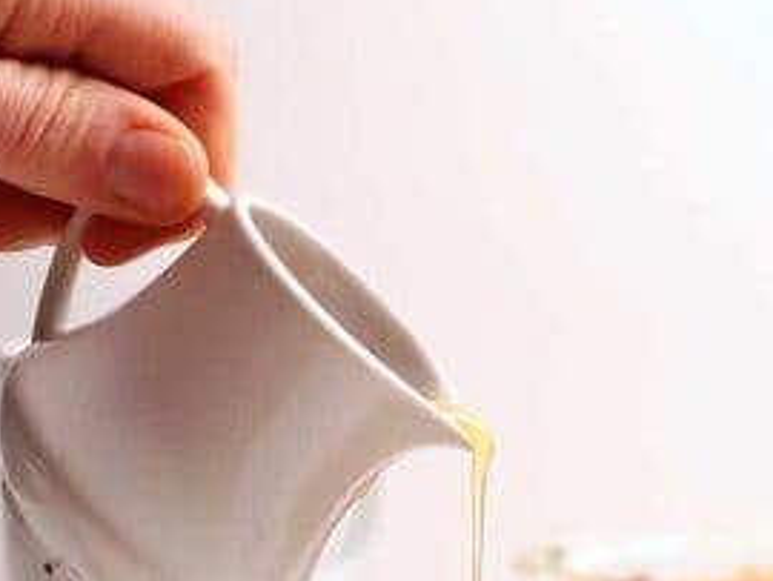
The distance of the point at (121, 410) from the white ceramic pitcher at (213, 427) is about 1.5 cm.
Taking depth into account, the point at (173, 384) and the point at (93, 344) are 1.5 cm apart.
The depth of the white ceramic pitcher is 47.6 cm.
